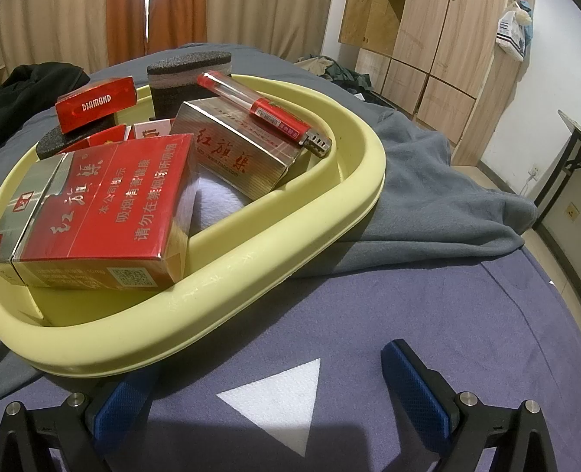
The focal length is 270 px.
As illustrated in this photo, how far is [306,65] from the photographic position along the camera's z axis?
5.402 feet

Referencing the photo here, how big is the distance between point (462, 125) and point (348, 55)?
1.107m

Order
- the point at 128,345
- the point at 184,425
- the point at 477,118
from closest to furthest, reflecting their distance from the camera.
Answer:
the point at 128,345 → the point at 184,425 → the point at 477,118

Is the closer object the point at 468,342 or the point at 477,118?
the point at 468,342

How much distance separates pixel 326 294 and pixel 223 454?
0.100 m

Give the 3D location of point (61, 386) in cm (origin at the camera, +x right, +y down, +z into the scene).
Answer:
(-11.0, 7.1, 8.0)

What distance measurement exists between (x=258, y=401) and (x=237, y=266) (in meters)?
0.067

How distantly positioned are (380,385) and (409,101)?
205.4 cm

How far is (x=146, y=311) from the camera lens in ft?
0.231

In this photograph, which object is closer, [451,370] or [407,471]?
[407,471]

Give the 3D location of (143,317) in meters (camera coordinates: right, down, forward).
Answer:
(-0.043, 0.024, 0.069)

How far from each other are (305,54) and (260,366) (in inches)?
81.04

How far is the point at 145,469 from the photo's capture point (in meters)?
0.070

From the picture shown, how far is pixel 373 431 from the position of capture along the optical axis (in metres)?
0.101

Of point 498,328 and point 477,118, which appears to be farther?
point 477,118

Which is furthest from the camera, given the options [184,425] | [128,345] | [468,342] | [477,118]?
[477,118]

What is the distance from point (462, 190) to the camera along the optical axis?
0.210 meters

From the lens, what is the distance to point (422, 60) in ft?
4.710

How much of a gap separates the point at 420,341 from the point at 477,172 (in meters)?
2.003

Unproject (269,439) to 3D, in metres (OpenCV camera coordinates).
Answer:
(-0.007, 0.087, 0.093)

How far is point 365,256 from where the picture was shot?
0.157 m

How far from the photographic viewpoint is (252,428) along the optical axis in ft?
0.312

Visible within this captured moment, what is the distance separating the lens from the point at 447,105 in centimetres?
140.6
